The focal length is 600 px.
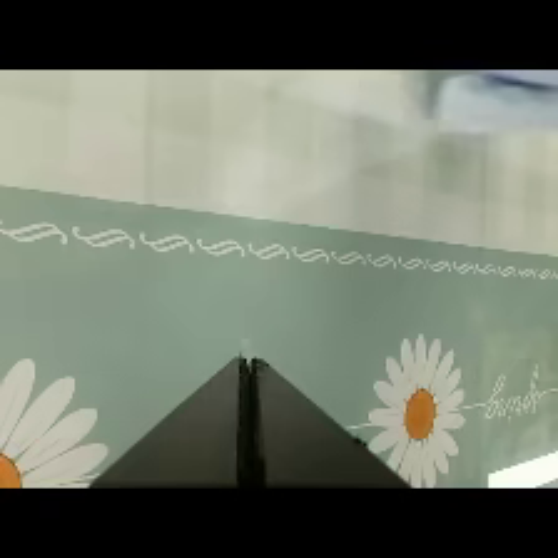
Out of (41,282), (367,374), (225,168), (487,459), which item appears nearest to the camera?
(41,282)

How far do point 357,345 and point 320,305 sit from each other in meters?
0.05

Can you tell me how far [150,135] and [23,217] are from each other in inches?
3.10

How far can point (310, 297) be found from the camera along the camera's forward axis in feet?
1.24

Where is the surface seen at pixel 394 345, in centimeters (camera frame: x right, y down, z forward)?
(9.8, 4.1, 43.3)

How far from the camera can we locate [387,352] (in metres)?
0.43

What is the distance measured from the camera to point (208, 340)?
32.8 cm

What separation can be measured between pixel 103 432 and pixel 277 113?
208 millimetres

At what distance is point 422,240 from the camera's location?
0.45 meters

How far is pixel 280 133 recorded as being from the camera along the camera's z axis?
1.186ft

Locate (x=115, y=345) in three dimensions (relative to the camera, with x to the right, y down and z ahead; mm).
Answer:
(-70, 28, 293)

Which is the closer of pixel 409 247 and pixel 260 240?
pixel 260 240

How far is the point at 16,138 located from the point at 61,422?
129 millimetres

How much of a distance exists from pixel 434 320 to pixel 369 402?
0.308ft

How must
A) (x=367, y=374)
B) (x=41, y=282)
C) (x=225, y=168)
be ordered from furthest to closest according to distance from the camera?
(x=367, y=374) > (x=225, y=168) > (x=41, y=282)

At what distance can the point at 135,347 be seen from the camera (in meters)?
0.30

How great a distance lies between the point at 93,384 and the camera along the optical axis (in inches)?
11.26

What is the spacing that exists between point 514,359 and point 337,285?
24.4 cm

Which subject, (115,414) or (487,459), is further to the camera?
(487,459)

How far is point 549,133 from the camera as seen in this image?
0.58 metres

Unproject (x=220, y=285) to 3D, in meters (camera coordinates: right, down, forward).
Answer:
(-0.022, -0.002, 0.333)

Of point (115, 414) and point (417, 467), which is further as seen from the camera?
point (417, 467)

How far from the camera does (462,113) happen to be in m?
0.48
